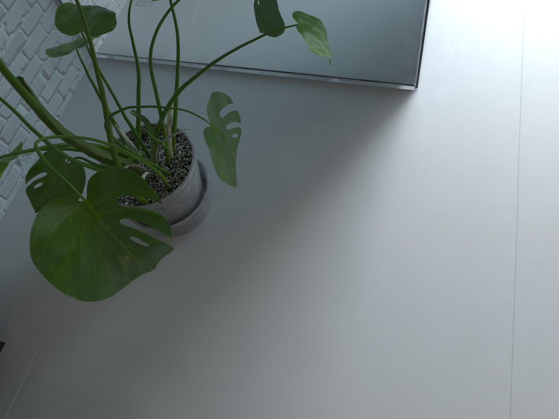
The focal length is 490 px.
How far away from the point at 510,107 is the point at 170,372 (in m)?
1.42

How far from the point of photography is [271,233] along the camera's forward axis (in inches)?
64.2

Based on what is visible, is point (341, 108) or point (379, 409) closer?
point (379, 409)

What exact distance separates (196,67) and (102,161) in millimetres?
842

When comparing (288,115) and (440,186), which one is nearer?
(440,186)

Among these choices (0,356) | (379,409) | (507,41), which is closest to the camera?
(379,409)

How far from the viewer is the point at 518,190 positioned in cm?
156

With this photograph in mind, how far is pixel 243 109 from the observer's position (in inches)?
73.7

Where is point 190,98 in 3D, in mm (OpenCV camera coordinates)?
(-358, -448, 1938)

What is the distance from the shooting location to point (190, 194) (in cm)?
152

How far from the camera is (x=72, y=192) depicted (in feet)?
4.35

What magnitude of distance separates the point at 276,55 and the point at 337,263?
82 cm

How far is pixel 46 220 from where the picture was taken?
801mm

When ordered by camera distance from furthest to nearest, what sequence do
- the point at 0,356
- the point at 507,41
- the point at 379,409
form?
the point at 507,41 → the point at 0,356 → the point at 379,409

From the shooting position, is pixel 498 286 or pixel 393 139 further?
pixel 393 139

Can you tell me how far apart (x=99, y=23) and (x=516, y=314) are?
1383 millimetres

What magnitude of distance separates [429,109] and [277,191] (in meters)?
0.63

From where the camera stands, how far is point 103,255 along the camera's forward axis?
864 millimetres

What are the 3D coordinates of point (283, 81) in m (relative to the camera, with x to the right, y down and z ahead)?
(0.01, -0.51, 1.90)

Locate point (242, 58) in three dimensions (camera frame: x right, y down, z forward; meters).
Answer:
(-0.15, -0.59, 1.89)

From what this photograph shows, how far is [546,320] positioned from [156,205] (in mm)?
1144

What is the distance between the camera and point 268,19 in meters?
1.22

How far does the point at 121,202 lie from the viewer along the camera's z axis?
1.48 m
